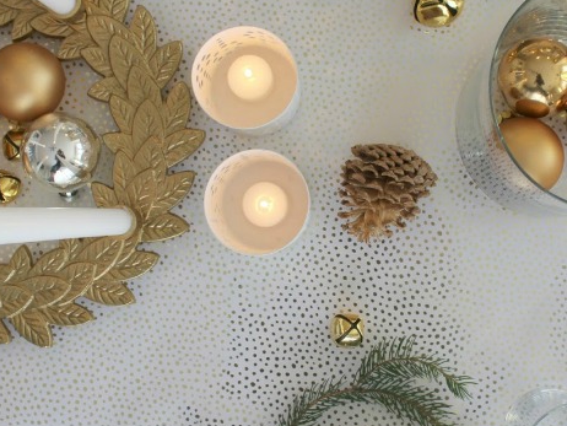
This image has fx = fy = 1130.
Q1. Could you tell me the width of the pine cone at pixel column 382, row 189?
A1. 2.4 inches.

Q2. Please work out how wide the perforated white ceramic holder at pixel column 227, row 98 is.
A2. 2.9 inches.

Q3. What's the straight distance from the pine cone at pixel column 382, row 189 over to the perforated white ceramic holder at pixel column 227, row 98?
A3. 5.1 inches.

